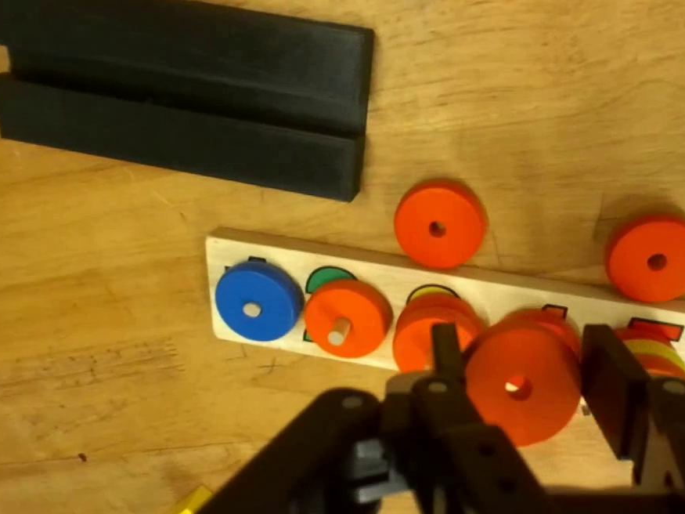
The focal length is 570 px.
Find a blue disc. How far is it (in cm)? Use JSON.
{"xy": [260, 299], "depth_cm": 24.8}
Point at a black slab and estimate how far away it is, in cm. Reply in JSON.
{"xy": [182, 95], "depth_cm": 22.3}
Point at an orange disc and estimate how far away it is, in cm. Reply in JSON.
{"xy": [348, 316], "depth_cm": 24.2}
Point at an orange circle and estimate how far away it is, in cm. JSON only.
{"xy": [521, 392], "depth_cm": 17.0}
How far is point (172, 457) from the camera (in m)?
0.336
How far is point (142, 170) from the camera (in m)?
0.253
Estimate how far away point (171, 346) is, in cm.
29.7
